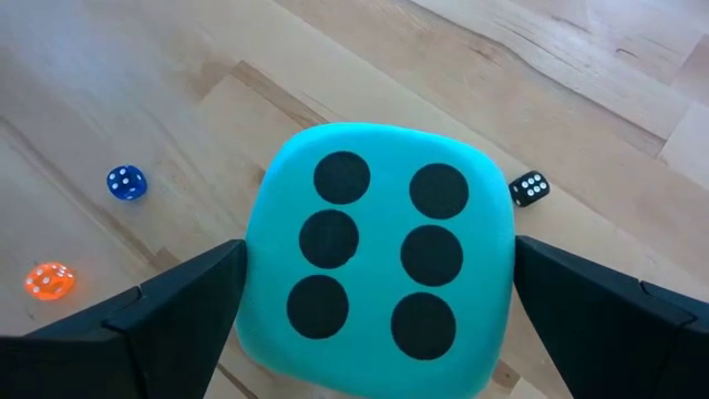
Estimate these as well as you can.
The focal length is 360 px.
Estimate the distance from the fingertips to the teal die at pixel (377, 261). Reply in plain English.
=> The distance separating the teal die at pixel (377, 261) from the fingertips is 1.0 cm.
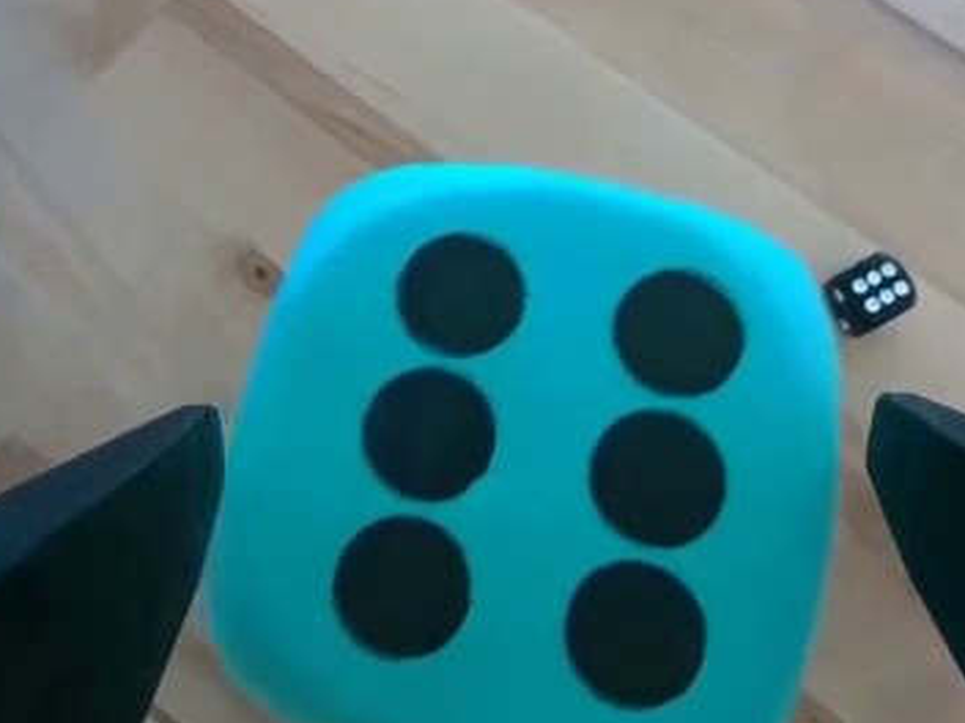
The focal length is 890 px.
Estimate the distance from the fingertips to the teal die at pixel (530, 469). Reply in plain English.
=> The distance separating the teal die at pixel (530, 469) from the fingertips is 0.5 cm.
